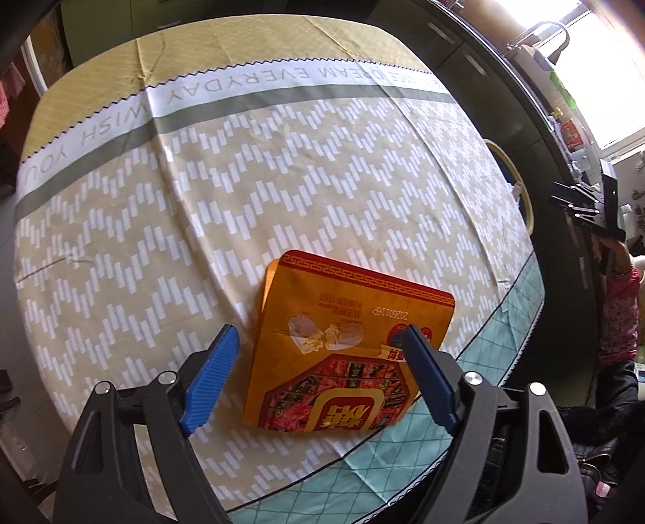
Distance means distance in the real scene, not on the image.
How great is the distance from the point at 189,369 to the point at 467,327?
228 millimetres

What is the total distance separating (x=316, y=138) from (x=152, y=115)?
5.61 inches

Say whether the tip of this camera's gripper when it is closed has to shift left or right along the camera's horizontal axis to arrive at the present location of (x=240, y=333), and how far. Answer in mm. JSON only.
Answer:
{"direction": "left", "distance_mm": 47}

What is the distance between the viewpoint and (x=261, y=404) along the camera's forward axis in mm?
118

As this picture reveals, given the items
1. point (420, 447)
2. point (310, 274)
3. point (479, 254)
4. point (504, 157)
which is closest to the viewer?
point (310, 274)

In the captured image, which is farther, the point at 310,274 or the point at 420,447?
the point at 420,447

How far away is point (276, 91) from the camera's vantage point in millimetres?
182

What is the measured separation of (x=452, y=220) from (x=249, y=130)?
20.5cm

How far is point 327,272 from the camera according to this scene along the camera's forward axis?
12.1 centimetres

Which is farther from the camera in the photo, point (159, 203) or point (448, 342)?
point (448, 342)

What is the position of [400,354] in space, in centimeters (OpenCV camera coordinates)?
(4.8, 5.3, 13.7)

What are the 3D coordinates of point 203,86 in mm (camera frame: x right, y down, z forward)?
(-103, -158, 159)

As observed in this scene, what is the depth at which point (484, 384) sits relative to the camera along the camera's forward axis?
6.4 cm

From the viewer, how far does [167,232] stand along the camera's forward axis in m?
0.134

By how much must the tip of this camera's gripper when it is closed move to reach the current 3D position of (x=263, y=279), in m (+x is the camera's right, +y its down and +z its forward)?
(-0.035, -0.026, 0.020)

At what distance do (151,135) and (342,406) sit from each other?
23.2cm

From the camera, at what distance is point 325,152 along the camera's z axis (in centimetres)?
18.4

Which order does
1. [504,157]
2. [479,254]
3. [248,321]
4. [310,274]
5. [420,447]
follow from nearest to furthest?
[310,274] → [248,321] → [420,447] → [479,254] → [504,157]

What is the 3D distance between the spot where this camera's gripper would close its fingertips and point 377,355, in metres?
0.037

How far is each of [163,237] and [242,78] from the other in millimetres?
164

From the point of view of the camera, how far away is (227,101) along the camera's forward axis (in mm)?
164

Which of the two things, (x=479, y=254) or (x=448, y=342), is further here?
(x=479, y=254)

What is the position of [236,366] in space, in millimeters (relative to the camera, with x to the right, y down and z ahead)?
(-50, 61, 134)

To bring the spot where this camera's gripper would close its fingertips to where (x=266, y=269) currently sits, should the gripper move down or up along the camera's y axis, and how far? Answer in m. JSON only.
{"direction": "up", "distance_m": 0.032}

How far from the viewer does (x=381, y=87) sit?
23.4 cm

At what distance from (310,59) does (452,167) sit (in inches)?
8.09

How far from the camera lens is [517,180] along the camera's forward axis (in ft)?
1.446
